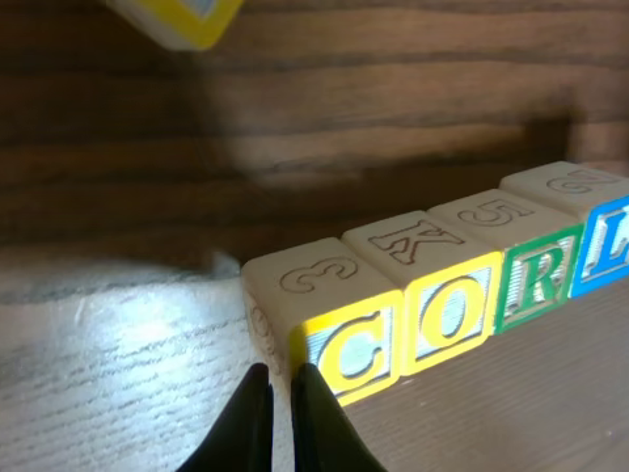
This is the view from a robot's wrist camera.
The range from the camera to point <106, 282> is 3.8in.
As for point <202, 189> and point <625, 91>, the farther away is point <625, 91>.
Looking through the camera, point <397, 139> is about 4.7in away.
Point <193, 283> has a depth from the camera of 4.2in.
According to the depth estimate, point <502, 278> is 4.5in from the camera.
